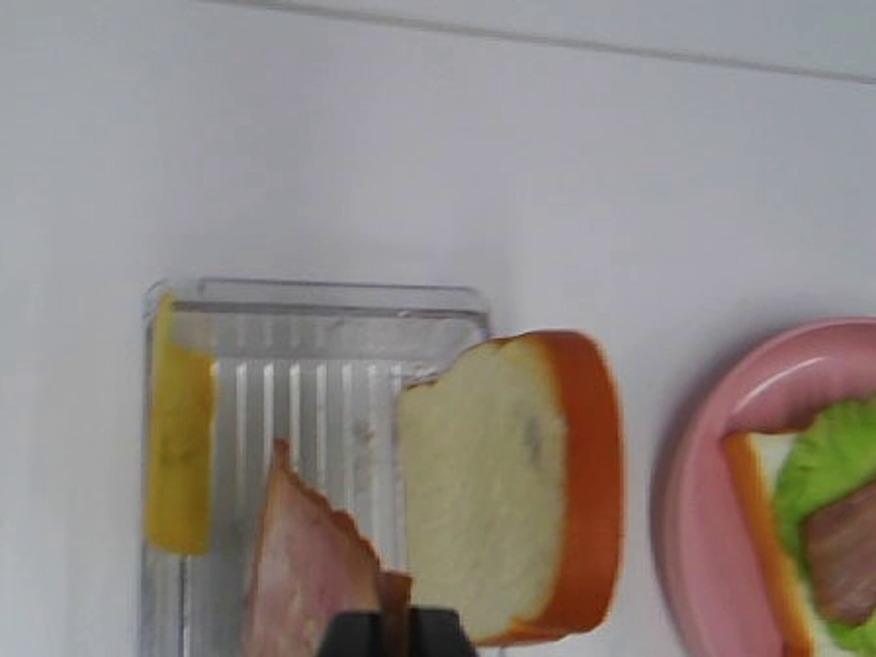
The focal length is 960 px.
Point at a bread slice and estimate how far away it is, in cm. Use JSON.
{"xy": [511, 440], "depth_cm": 30.9}
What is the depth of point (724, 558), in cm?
43.2
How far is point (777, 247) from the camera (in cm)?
47.6
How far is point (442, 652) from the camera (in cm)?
10.3
